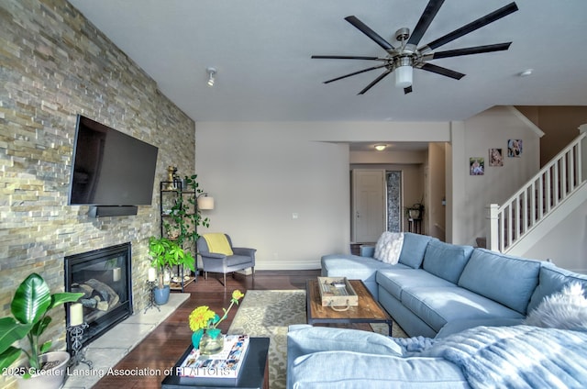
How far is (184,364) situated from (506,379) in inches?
52.0

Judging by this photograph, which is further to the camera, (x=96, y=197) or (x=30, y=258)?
(x=96, y=197)

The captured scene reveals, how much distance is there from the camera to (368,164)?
8.05m

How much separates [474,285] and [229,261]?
321 centimetres

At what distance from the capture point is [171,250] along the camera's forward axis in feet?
11.2

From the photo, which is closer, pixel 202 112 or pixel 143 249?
pixel 143 249

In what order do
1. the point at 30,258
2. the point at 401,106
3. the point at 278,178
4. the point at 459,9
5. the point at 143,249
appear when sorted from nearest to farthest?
the point at 30,258 → the point at 459,9 → the point at 143,249 → the point at 401,106 → the point at 278,178

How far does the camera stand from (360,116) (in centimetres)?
491

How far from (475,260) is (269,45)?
294 cm

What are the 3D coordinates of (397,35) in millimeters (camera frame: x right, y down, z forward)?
(933, -1427, 2367)

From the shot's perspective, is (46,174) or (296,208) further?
(296,208)

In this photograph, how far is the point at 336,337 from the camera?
106cm

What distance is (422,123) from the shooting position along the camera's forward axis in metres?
5.29

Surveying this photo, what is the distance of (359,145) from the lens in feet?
21.0

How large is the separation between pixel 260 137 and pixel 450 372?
489 cm

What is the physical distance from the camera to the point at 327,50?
2750mm

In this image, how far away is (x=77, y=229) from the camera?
7.33 feet

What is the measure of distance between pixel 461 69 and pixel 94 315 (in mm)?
4727

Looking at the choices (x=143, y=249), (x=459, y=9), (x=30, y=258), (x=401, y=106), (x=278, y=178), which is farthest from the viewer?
(x=278, y=178)

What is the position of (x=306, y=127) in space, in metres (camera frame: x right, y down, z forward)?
(0.26, -1.34, 5.25)

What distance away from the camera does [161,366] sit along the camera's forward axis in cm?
213

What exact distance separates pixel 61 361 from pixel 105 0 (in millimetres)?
2694

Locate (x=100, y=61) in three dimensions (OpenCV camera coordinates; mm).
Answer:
(-1810, -1251, 2475)
